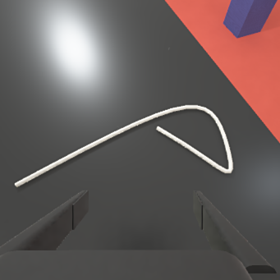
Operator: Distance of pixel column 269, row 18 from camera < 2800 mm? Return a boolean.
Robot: true
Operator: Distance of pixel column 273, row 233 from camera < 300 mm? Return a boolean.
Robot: true
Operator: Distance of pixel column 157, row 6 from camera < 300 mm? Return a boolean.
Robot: false
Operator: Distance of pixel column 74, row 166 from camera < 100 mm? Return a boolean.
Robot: false
